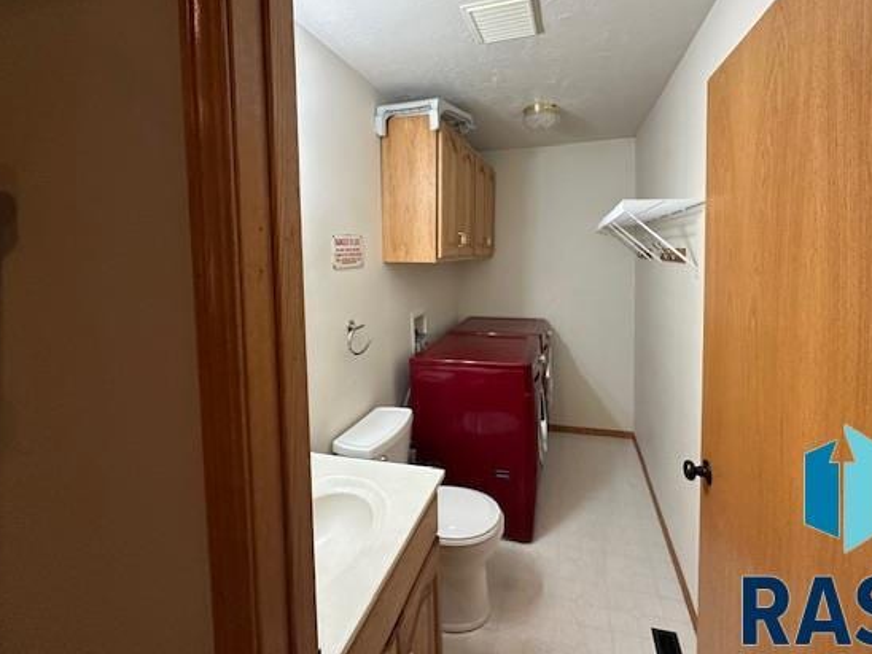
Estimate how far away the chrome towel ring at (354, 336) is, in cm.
182.5
